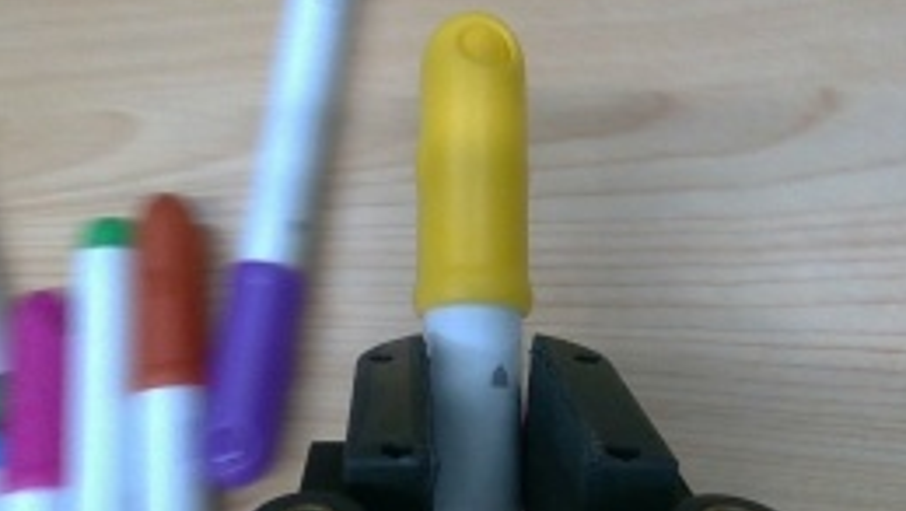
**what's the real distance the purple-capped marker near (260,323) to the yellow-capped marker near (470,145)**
They're about 7 centimetres apart.

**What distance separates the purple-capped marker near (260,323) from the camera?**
Around 16 centimetres.

